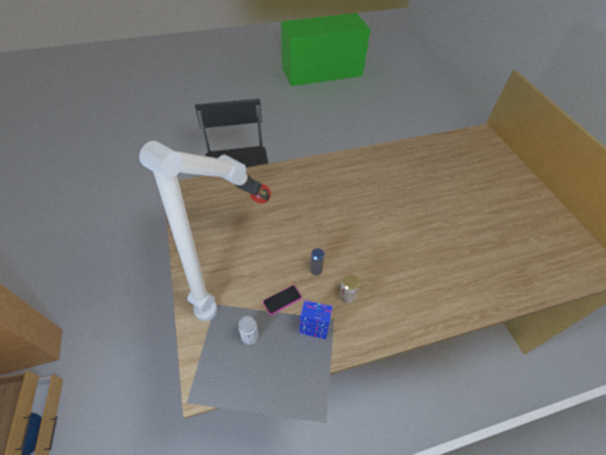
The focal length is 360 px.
the jar @ (248, 330) camera distance	4.0ft
the can @ (316, 262) z distance from camera	4.6ft
the phone @ (281, 300) distance from lens	4.7ft
the can @ (316, 262) ↔ the phone @ (281, 300) distance	0.7ft
viewer distance to the surface at (58, 320)	7.6ft
the surface at (313, 265) z-depth	4.7ft
depth order the surface at (248, 342) vs the surface at (285, 227) - farther	the surface at (285, 227)
